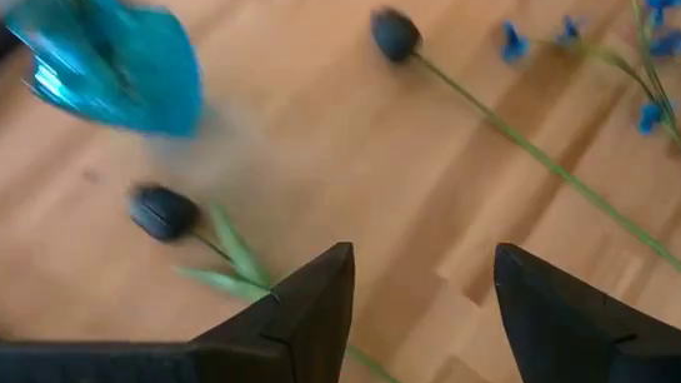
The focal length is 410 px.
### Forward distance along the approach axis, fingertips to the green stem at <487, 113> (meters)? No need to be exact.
0.25

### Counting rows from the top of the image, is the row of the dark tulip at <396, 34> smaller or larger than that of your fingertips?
smaller

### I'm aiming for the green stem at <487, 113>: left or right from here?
right

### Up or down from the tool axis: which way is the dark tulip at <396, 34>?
up

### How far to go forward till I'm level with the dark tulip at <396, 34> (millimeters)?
257

